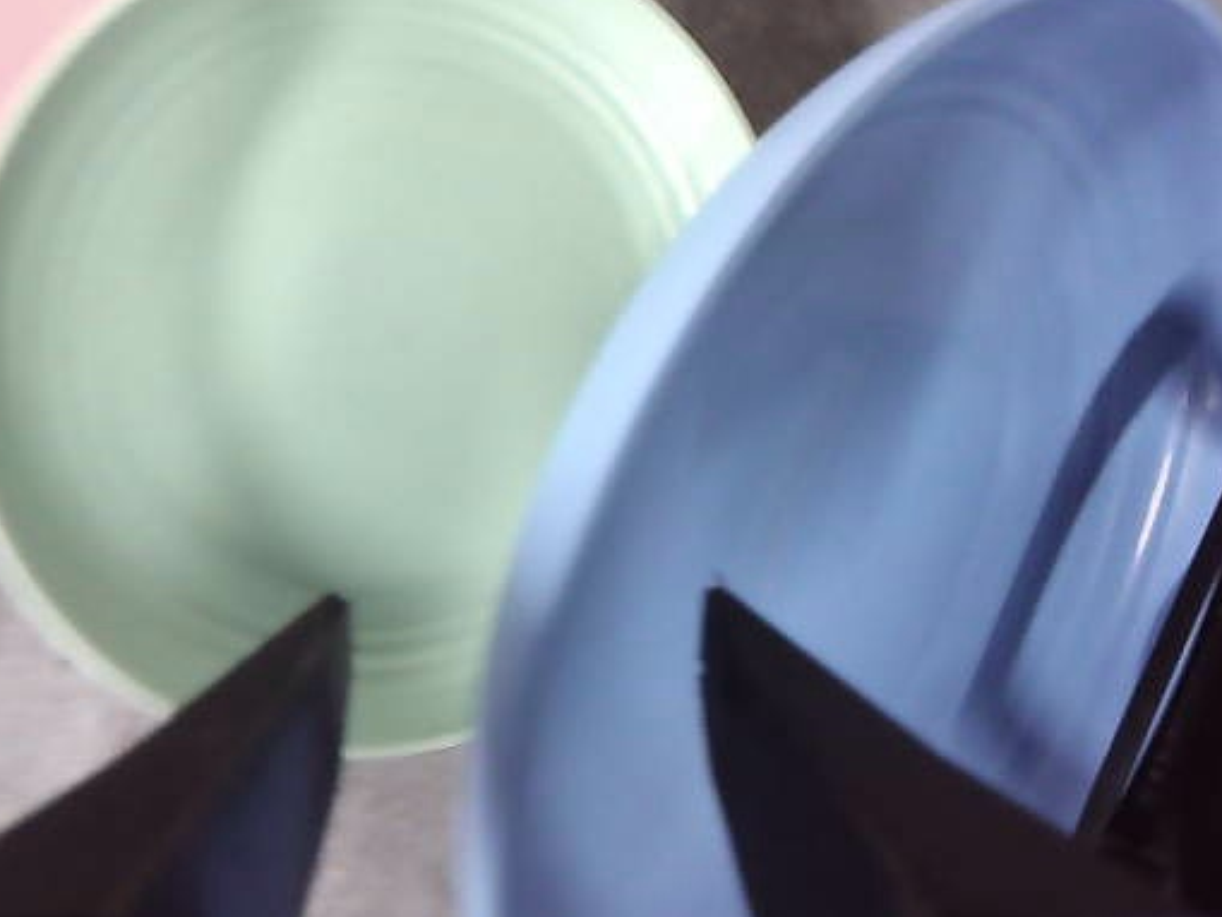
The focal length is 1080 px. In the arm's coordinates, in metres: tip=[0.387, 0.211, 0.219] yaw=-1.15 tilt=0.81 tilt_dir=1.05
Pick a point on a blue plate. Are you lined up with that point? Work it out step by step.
Blue plate: at (927, 394)
Spot straight below the gripper: (900, 645)
Error right in the picture ≈ 0.030 m
Error up in the picture ≈ 0.042 m
Picture right, in the arm's axes = (cos(yaw), sin(yaw)) = (cos(-1.15), sin(-1.15)) = (0.408, -0.913)
Picture up, in the arm's axes = (-sin(yaw), cos(yaw)) = (0.913, 0.408)
Move = error right × picture right + error up × picture up = 0.030 × (0.408, -0.913) + 0.042 × (0.913, 0.408) = (0.051, -0.010) m
Goal = tip + move = (0.387, 0.211) + (0.051, -0.010) = (0.438, 0.201) m
Distance to move = √(0.051² + (-0.010)²) = 0.052 m
Lined up (within 0.02 m)? 0.052 ≥ 0.02, so no
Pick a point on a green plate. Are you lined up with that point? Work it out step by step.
Green plate: at (320, 217)
Spot straight below the gripper: (900, 645)
Error right in the picture ≈ -0.106 m
Error up in the picture ≈ 0.100 m
Picture right, in the arm's axes = (cos(yaw), sin(yaw)) = (cos(-1.15), sin(-1.15)) = (0.408, -0.913)
Picture up, in the arm's axes = (-sin(yaw), cos(yaw)) = (0.913, 0.408)
Move = error right × picture right + error up × picture up = -0.106 × (0.408, -0.913) + 0.100 × (0.913, 0.408) = (0.048, 0.138) m
Goal = tip + move = (0.387, 0.211) + (0.048, 0.138) = (0.435, 0.349) m
Distance to move = √(0.048² + 0.138²) = 0.146 m
Lined up (within 0.02 m)? 0.146 ≥ 0.02, so no
